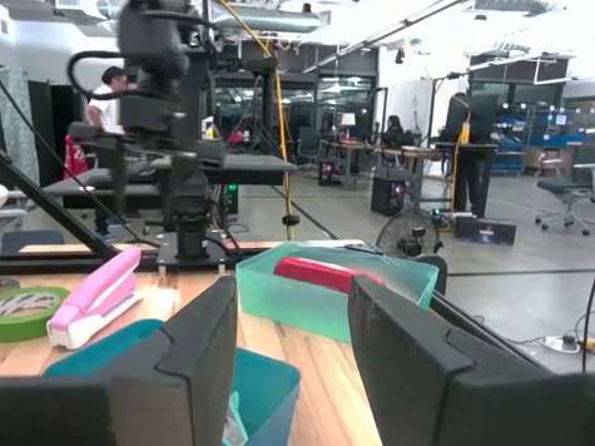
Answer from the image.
1. If someone at the camera is told to take the leftmost of the two, which do they pick, the red stapler at 296,268 or the pink stapler at 104,296?
the pink stapler
2. When the red stapler at 296,268 and the pink stapler at 104,296 are slid together sideways, which edge of the pink stapler at 104,296 makes contact, left or right?
right
